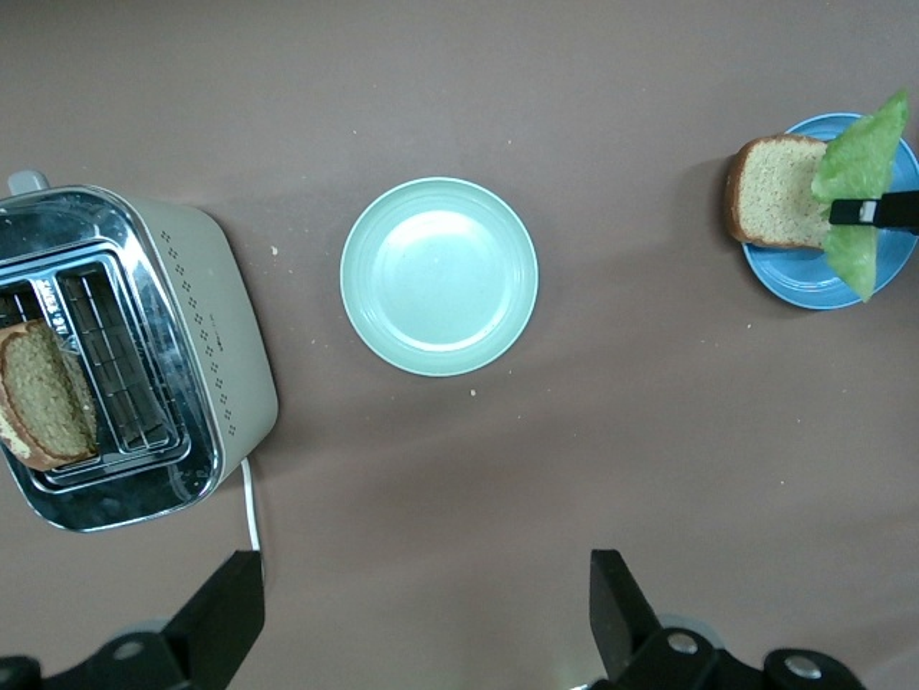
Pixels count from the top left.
To move the toaster farther from the frame's centre, would a right or left pan of the camera help?
right
If a curtain were drawn across the photo starting from the right edge, would the toaster be hidden before the centre is?
no
